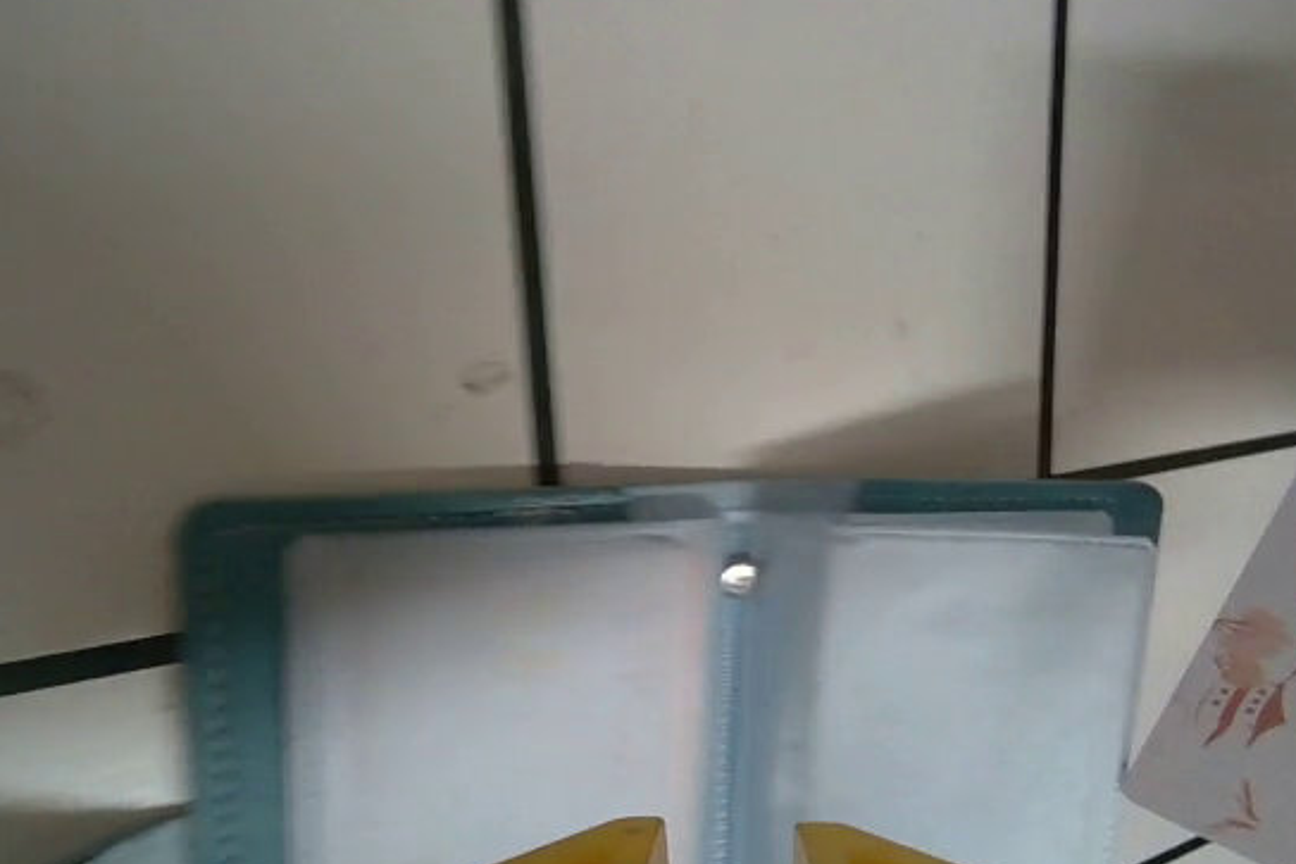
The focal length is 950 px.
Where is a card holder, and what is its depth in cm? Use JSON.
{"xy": [439, 684], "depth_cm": 12.9}
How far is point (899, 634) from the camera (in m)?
0.150
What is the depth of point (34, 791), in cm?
11.3
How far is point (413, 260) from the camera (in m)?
0.122
